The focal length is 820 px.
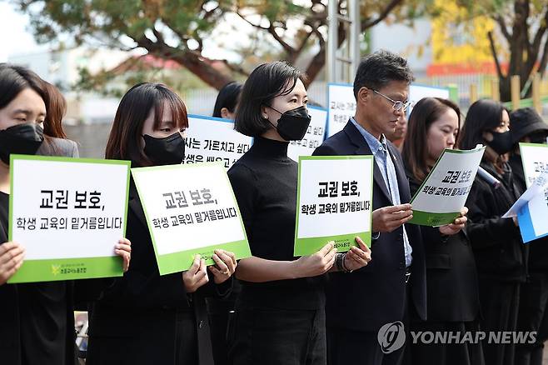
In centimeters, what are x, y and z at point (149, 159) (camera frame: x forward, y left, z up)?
(320, 49, 9)

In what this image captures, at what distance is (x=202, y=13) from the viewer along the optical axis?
1102cm

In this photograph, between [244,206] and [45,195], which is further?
[244,206]

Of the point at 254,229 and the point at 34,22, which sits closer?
the point at 254,229

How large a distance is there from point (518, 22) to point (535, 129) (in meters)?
9.68

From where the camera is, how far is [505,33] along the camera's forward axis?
15.2 meters

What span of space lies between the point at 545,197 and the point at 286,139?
2.02m

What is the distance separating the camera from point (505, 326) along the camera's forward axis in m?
5.08

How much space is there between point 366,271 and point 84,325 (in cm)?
266

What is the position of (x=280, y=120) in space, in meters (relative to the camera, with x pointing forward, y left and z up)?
(3.41, -0.03, 0.26)

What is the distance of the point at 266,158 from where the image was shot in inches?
136

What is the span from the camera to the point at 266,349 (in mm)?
3301

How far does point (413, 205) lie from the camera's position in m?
3.96

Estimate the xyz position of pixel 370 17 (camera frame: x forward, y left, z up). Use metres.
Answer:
(12.77, -1.51, 2.59)

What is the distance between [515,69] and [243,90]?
12.2 metres

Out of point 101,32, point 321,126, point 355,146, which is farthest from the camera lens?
point 101,32

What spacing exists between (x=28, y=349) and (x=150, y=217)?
23.6 inches

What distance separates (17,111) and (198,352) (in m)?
1.12

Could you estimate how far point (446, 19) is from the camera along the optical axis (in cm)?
1378

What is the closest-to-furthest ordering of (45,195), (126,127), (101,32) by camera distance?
(45,195), (126,127), (101,32)

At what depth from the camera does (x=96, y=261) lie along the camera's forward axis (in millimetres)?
2752

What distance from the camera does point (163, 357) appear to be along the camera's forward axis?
9.92 feet
